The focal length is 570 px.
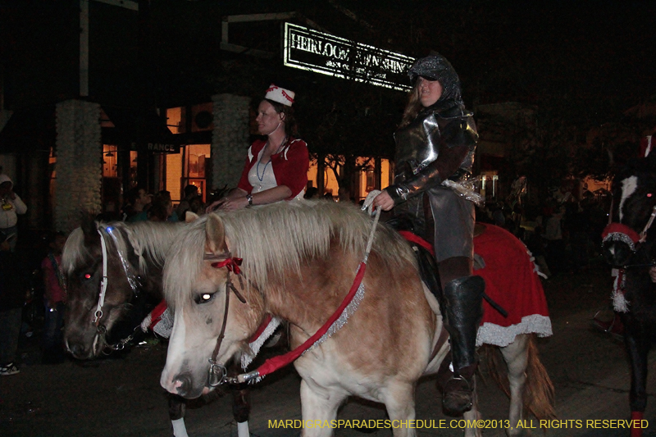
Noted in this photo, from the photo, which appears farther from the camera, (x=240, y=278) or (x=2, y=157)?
(x=2, y=157)

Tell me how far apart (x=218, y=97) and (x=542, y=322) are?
1427 centimetres

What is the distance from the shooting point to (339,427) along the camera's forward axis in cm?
520

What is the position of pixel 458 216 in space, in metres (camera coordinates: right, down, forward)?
(0.79, -0.01, 3.43)

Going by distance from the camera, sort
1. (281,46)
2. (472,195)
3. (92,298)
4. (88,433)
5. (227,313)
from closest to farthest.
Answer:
(227,313)
(472,195)
(92,298)
(88,433)
(281,46)

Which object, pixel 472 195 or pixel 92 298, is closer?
pixel 472 195

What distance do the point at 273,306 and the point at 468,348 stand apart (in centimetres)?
120

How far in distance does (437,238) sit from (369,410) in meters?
2.90

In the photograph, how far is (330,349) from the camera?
10.1ft

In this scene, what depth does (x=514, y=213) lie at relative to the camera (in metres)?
16.8

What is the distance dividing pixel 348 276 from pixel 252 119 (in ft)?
49.5

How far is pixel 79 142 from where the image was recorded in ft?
50.7

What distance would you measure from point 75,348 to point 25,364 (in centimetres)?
405

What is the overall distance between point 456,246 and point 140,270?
2.40m

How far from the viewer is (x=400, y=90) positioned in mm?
13594

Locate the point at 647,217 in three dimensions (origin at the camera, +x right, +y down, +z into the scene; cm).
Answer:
(259, -1, 459)

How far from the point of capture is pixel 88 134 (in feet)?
50.7

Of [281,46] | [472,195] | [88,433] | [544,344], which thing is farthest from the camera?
[281,46]

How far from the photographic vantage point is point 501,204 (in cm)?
1778

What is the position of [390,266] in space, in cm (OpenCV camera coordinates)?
(37, 28, 333)

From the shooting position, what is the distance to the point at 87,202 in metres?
15.4

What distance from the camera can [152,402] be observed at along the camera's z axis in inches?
233

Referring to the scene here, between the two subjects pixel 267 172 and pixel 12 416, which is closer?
pixel 267 172
